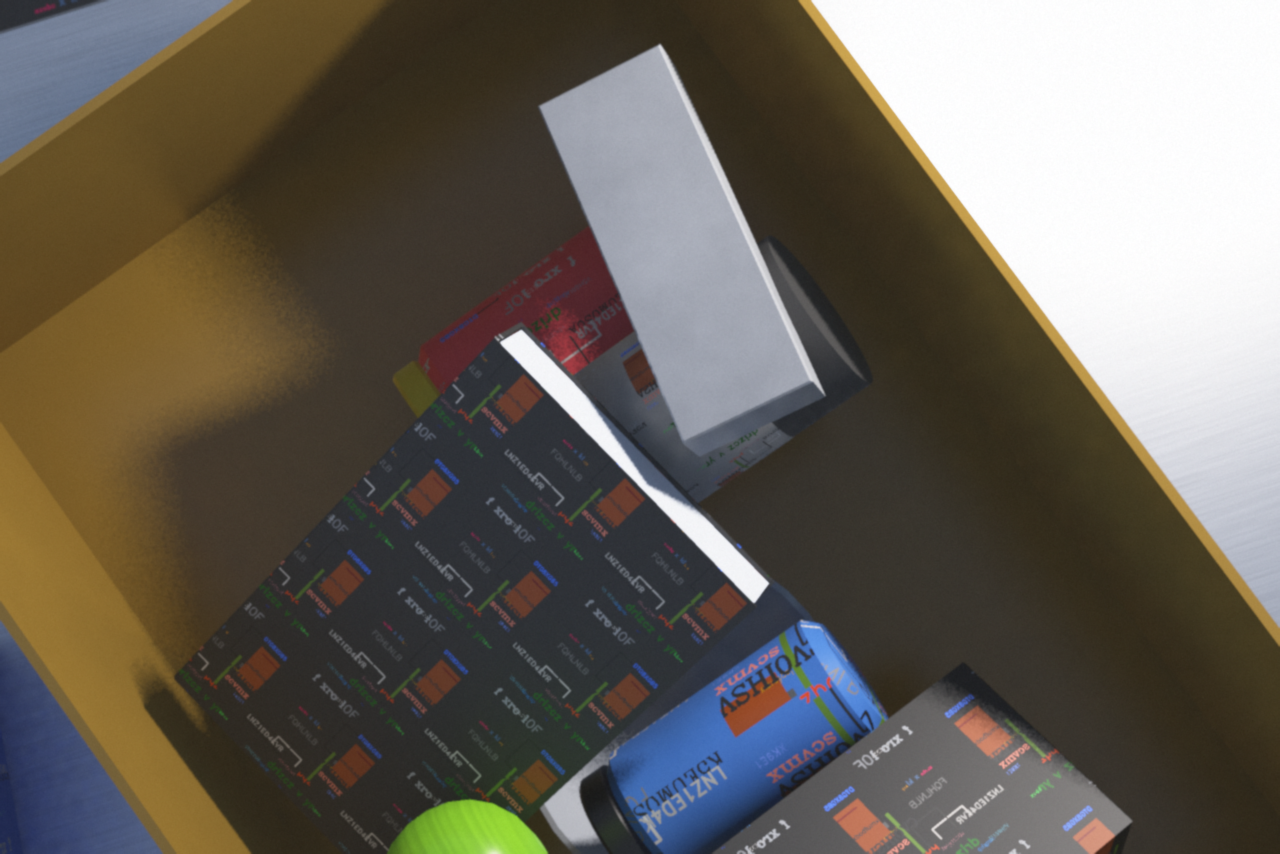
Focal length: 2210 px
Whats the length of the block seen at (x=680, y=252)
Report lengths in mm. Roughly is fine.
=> 161
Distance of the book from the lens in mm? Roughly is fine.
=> 901
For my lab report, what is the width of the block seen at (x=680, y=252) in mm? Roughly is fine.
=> 58
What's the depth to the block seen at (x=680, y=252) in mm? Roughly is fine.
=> 885
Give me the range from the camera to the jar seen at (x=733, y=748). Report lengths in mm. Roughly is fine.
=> 937
